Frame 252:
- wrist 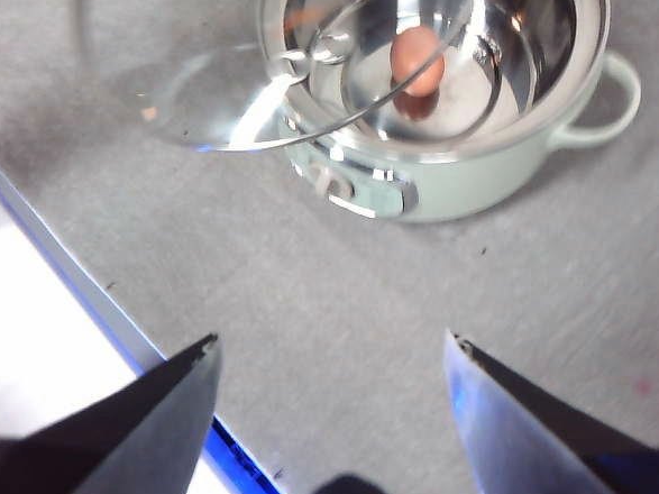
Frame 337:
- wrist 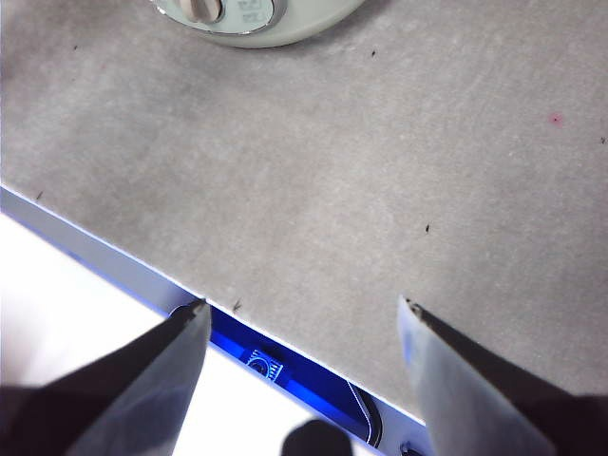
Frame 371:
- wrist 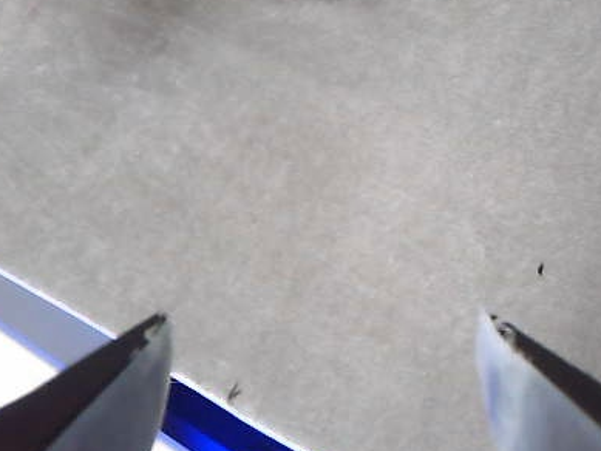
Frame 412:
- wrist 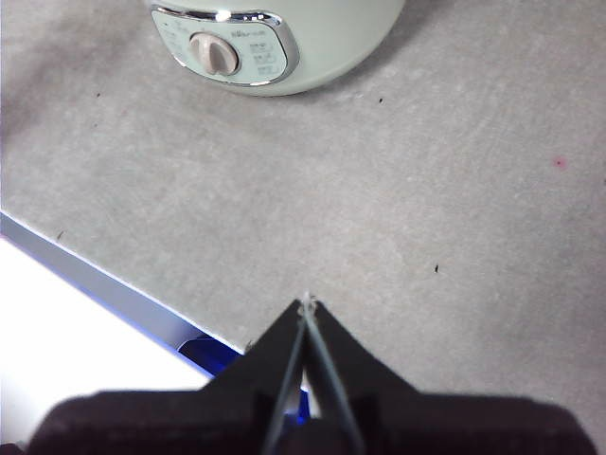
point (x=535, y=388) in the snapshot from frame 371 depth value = 106 mm.
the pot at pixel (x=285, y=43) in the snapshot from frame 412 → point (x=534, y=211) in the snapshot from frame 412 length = 234 mm.
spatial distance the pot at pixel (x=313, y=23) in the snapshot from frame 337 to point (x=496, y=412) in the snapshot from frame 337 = 341 mm.
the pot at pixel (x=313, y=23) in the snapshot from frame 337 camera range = 354 mm.
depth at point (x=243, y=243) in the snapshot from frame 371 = 374 mm.
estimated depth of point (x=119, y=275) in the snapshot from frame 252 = 460 mm.
